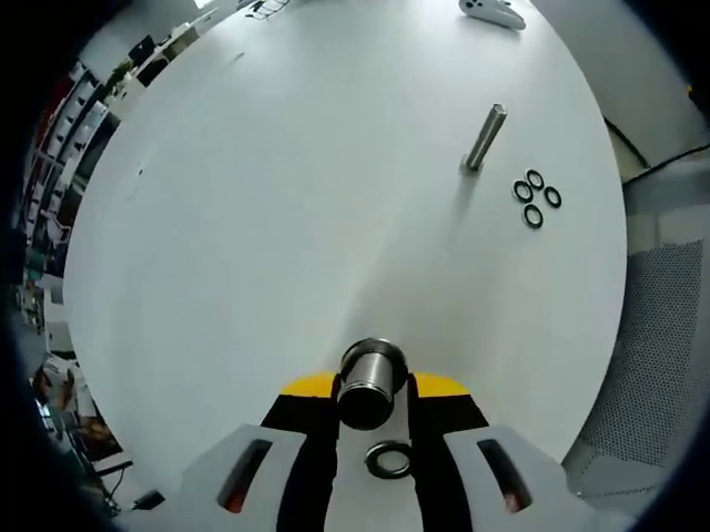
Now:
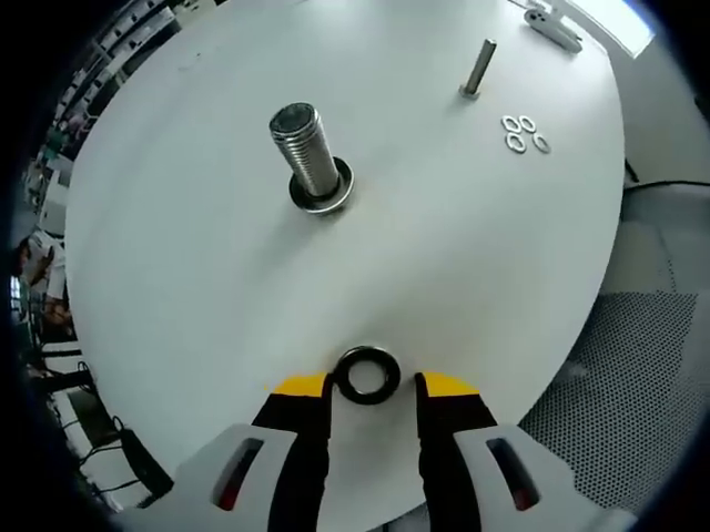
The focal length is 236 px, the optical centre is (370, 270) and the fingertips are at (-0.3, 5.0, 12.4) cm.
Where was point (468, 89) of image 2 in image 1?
[472, 163]
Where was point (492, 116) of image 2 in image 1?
[502, 189]
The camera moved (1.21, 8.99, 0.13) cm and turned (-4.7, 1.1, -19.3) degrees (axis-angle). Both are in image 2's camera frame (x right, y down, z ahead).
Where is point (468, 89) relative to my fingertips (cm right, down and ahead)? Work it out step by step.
In image 1: (472, 163)
Lens distortion: too large to triangulate
Depth by eye ≈ 13.6 cm
Right of the camera ≈ 8.0 cm
Down from the camera ≈ -14.7 cm
Offset = (right, down, depth) - fingertips = (8.0, -14.7, 13.6) - (-0.3, 5.0, 12.4) = (8.3, -19.7, 1.2) cm
If I closed now, would that point be between the fingertips? no
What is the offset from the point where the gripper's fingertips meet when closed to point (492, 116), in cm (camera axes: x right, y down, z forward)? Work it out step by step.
In image 1: (502, 189)
Lens distortion: too large to triangulate
Depth by eye ≈ 14.2 cm
Right of the camera ≈ 9.9 cm
Down from the camera ≈ -12.5 cm
Offset = (right, down, depth) - fingertips = (9.9, -12.5, 14.2) - (-0.3, 5.0, 12.4) = (10.2, -17.5, 1.8) cm
If I closed now, would that point be between the fingertips? no
